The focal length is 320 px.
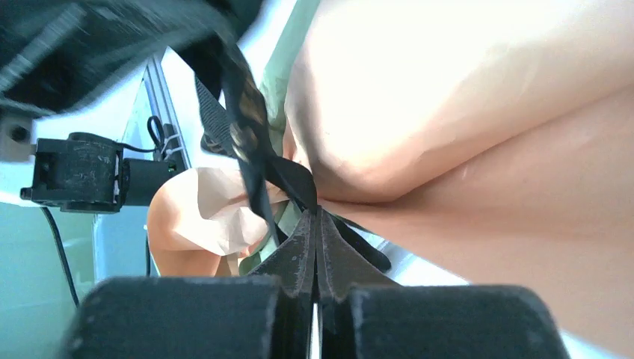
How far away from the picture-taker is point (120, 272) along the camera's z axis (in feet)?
2.059

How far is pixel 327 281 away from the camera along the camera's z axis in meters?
0.072

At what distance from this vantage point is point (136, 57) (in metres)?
0.109

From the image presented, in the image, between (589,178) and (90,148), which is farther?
(90,148)

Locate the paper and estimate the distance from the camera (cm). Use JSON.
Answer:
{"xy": [463, 112], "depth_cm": 11.0}

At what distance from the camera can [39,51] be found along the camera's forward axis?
10.3 centimetres

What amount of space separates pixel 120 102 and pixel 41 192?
392mm

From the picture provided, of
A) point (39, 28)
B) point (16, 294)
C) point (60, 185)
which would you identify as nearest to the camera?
point (39, 28)

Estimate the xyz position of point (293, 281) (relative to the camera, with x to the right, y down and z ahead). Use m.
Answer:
(-0.006, 0.023, 0.073)

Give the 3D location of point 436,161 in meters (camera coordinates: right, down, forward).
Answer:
(0.047, -0.007, 0.129)

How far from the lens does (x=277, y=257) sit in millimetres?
90

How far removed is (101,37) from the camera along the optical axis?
99mm

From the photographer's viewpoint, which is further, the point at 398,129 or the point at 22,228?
the point at 22,228

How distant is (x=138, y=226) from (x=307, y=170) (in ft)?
1.712

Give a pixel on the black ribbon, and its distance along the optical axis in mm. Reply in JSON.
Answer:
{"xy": [250, 134], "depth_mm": 136}

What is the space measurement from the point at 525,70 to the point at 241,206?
0.528 feet

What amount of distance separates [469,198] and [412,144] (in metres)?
0.053

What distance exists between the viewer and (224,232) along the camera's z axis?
19.6cm

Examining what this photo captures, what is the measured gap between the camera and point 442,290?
0.107 feet
